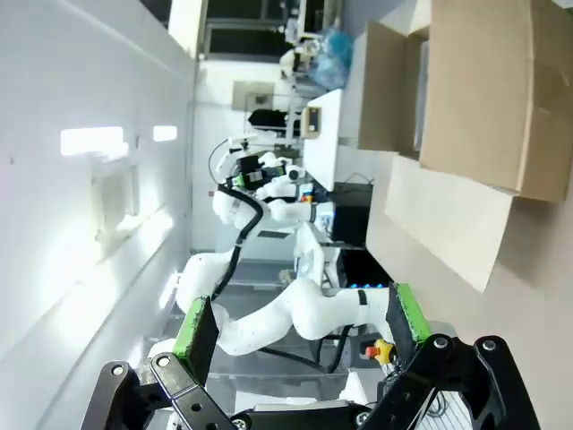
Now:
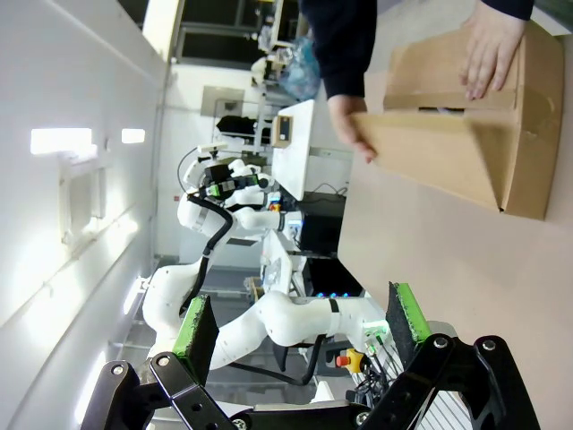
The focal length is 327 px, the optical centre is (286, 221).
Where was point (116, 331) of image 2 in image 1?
[152, 327]
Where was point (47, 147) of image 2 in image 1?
[76, 148]
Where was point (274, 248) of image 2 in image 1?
[307, 240]
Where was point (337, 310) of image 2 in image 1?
[365, 301]
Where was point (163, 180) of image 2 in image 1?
[197, 176]
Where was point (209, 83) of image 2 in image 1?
[238, 78]
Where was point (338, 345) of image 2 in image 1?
[371, 337]
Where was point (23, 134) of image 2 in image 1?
[53, 136]
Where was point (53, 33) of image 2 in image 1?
[76, 37]
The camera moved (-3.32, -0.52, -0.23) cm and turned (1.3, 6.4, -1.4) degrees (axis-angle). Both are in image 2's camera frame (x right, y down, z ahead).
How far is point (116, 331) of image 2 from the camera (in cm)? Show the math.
In image 1: (152, 327)
Lens distortion: too large to triangulate
Estimated depth ≈ 394.4 cm
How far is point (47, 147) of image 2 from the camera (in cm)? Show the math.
In image 1: (76, 148)
Lens distortion: too large to triangulate
Estimated depth ≈ 204.0 cm
